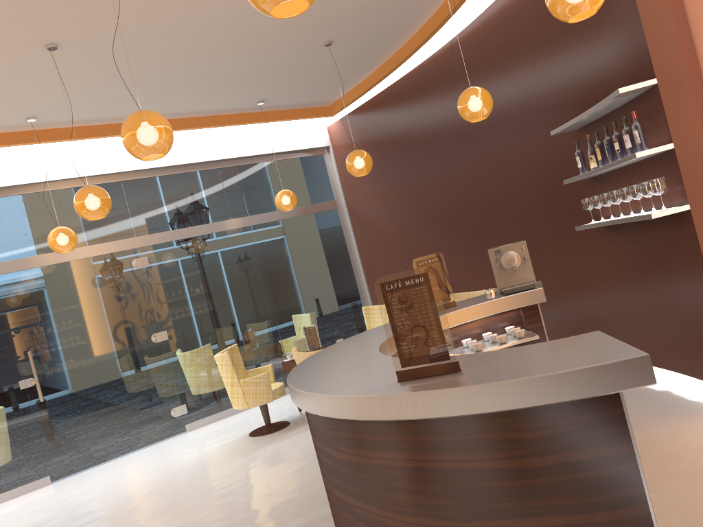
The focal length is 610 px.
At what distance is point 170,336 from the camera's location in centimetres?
802

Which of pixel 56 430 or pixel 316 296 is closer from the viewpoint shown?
pixel 56 430

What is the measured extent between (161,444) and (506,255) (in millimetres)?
5321

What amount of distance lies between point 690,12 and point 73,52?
16.7 feet

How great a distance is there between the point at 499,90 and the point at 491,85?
0.15 m

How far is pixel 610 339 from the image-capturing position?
2.17 metres

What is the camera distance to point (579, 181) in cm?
556

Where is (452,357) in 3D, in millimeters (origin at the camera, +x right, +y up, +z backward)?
(381, -355, -2290)

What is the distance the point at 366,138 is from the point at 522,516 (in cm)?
741

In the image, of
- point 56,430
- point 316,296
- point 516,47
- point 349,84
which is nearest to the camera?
point 516,47

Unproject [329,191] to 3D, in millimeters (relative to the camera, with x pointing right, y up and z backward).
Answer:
(-355, 1151, -9675)

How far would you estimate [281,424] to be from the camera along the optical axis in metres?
6.99

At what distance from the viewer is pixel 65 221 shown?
24.7 feet

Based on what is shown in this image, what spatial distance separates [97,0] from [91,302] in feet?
13.4

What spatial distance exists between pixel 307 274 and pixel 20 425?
13.9 ft

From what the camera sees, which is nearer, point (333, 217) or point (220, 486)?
point (220, 486)

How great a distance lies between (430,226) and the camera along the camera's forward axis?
8.17 metres

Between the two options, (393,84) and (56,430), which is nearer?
(56,430)

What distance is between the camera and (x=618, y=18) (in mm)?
4361

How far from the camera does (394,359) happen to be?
2388 mm

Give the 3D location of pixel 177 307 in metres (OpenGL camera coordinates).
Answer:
(-2.32, -0.58, -8.12)

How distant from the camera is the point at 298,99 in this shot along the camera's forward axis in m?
8.51

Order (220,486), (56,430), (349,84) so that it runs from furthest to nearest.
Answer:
(349,84)
(56,430)
(220,486)
